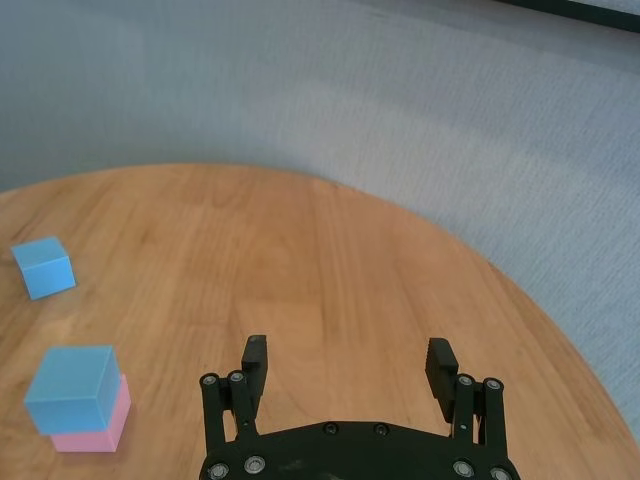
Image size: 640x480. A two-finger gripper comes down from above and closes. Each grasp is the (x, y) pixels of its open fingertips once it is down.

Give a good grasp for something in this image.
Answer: [[5, 288], [84, 265]]

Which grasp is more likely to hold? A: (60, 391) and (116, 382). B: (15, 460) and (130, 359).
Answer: B

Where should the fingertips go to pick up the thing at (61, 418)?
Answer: [[24, 475], [121, 352]]

